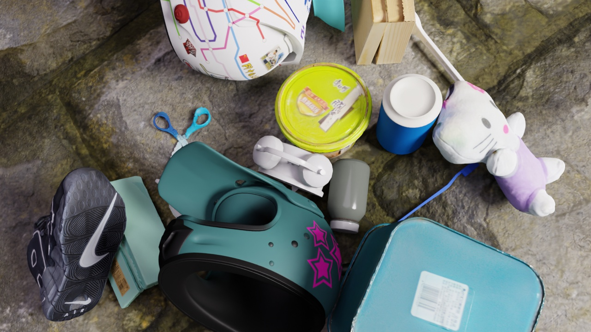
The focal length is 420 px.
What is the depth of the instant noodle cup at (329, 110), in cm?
67.1
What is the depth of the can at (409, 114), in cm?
62.9
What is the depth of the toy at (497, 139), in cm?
61.5
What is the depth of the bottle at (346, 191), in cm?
65.2
